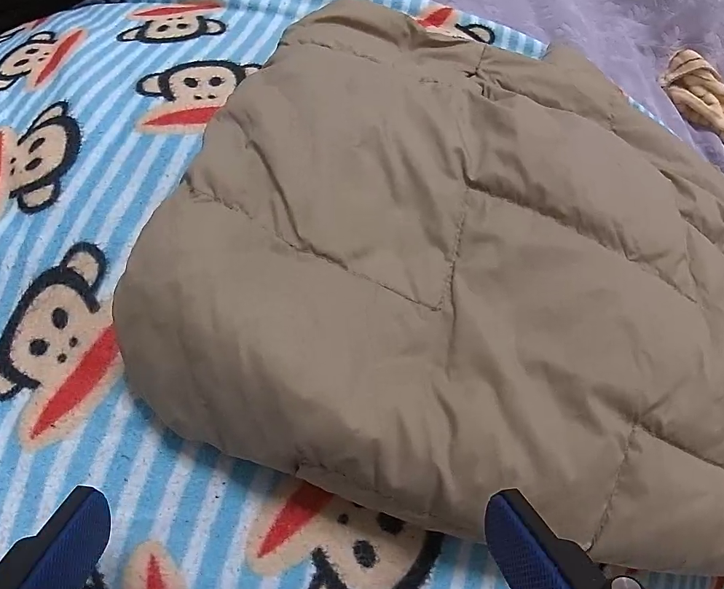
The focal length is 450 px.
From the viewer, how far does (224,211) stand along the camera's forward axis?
0.157 metres

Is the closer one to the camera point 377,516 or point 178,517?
point 178,517

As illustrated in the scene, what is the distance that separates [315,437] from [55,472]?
0.340ft

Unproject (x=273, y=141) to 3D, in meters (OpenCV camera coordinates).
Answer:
(-0.033, -0.061, 0.169)

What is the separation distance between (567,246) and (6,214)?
258 millimetres

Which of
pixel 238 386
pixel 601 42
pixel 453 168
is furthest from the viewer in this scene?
pixel 601 42

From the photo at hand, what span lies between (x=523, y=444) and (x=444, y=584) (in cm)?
7.6

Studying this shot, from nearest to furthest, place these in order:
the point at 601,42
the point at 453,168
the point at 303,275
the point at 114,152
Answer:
1. the point at 303,275
2. the point at 453,168
3. the point at 114,152
4. the point at 601,42

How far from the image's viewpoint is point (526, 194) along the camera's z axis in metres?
0.171

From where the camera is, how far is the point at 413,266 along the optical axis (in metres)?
0.162

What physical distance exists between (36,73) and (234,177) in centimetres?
21.0

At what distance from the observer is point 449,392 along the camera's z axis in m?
0.139

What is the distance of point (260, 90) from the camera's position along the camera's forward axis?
0.606ft

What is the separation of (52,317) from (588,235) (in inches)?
8.97

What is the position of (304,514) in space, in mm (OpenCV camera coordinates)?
(-20, 82, 154)

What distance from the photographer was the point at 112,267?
175 mm

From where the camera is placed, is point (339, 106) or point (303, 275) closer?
point (303, 275)

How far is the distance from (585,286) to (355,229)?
0.089 metres

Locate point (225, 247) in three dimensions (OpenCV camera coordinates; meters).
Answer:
(-0.046, -0.017, 0.148)

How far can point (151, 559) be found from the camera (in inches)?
5.09

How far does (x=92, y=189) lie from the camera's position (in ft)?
0.620

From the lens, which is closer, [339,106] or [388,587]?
[388,587]

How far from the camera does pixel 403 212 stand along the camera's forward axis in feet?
0.554
